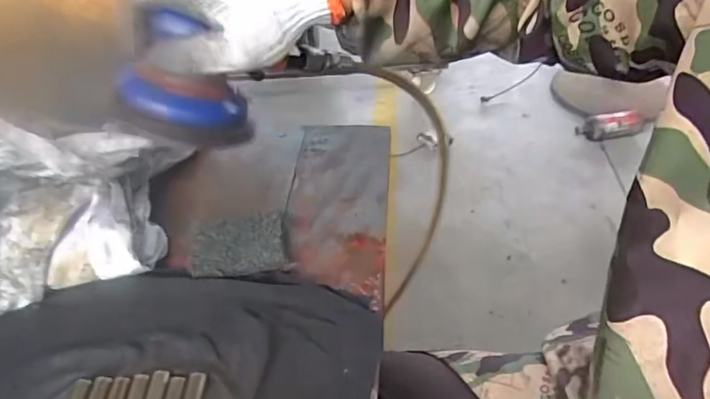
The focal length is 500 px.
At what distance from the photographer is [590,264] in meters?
1.318

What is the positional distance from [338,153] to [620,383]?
0.387 m

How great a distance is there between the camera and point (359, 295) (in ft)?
1.412

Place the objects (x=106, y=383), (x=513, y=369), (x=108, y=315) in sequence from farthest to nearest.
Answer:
(x=513, y=369)
(x=108, y=315)
(x=106, y=383)

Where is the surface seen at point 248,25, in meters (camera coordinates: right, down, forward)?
(-0.070, -0.115, 0.332)

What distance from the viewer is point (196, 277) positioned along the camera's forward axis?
441mm

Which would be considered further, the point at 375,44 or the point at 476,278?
the point at 476,278

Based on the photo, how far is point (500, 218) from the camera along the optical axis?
4.678 feet

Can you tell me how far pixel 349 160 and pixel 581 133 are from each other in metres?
1.343

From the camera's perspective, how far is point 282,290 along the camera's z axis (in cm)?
42.7

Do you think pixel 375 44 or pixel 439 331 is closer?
pixel 375 44

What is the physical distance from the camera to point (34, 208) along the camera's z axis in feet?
1.473

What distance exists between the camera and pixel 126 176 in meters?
0.492

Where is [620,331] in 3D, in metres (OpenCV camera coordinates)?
(0.137, 0.068, 0.260)

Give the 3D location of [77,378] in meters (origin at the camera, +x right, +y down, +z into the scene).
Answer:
(-0.213, 0.138, 0.385)

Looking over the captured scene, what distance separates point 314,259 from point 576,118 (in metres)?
1.501

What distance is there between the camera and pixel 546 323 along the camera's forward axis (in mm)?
1207

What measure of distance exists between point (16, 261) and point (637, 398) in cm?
45.4

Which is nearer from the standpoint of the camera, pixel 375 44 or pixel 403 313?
pixel 375 44

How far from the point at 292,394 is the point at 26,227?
27.2 cm

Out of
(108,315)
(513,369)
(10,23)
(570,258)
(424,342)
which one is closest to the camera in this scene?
(108,315)

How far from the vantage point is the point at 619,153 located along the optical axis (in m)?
1.594

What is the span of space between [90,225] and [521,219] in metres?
1.216
